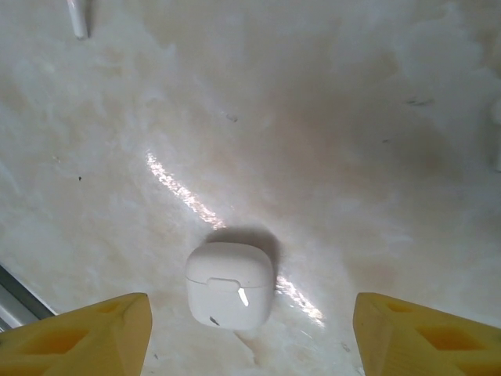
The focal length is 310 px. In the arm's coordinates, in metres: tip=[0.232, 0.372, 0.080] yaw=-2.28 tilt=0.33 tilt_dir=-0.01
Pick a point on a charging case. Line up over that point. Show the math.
Charging case: at (230, 281)
Going straight down, the gripper lands at: (280, 233)
Offset right in the picture ~ -0.021 m
Offset up in the picture ~ -0.018 m
Picture right, in the arm's axes = (cos(yaw), sin(yaw)) = (cos(-2.28), sin(-2.28)) = (-0.651, -0.759)
Picture up, in the arm's axes = (-sin(yaw), cos(yaw)) = (0.759, -0.651)
Move = offset right * picture right + offset up * picture up = -0.021 * (-0.651, -0.759) + (-0.018) * (0.759, -0.651) = (0.000, 0.028) m
Goal = tip + move = (0.232, 0.372) + (0.000, 0.028) = (0.232, 0.400) m
Length of the move = sqrt(0.000**2 + 0.028**2) = 0.028 m
Lined up before moving (within 0.02 m)? 0.028 >= 0.02, so no
